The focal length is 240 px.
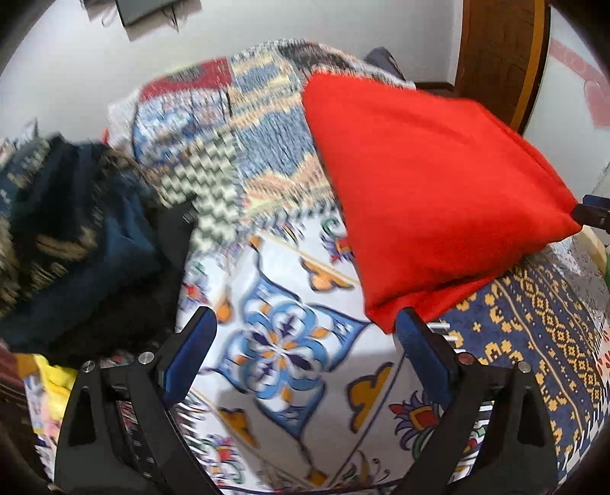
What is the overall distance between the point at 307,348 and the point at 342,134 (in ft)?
0.481

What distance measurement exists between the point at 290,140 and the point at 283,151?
0.017 m

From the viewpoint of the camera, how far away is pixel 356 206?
0.141 meters

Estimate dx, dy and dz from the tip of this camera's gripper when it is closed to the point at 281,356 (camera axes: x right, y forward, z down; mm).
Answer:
(-14, -3, 30)

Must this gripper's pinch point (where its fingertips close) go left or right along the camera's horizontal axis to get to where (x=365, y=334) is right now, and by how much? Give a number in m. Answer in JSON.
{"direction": "right", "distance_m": 0.035}

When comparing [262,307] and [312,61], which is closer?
[262,307]

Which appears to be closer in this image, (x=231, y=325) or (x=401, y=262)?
(x=401, y=262)

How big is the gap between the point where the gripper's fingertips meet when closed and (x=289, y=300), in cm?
1.9

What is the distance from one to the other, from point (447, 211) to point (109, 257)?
213 millimetres

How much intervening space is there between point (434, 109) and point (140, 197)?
0.320m

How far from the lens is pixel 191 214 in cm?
21.2

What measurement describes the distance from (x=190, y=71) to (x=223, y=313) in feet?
2.044

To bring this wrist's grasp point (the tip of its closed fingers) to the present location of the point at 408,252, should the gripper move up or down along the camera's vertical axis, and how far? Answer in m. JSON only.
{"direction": "up", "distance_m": 0.032}

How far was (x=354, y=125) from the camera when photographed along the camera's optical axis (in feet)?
0.504

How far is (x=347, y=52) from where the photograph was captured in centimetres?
104.2

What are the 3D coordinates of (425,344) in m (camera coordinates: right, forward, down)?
(0.047, 0.077, 0.038)

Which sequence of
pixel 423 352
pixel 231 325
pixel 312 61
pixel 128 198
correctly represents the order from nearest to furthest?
pixel 423 352
pixel 231 325
pixel 128 198
pixel 312 61

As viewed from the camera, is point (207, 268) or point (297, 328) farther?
point (207, 268)

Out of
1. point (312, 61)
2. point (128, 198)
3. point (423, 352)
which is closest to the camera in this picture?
point (423, 352)

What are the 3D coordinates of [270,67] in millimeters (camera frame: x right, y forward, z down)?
(-80, 418, -414)

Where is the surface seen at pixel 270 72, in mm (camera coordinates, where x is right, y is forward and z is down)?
(-77, 407, -387)

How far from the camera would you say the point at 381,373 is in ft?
0.349

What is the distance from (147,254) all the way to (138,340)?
0.323 feet

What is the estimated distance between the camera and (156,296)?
0.551ft

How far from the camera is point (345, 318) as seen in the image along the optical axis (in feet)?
0.433

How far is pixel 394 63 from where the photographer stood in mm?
1021

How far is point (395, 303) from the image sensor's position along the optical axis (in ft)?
0.400
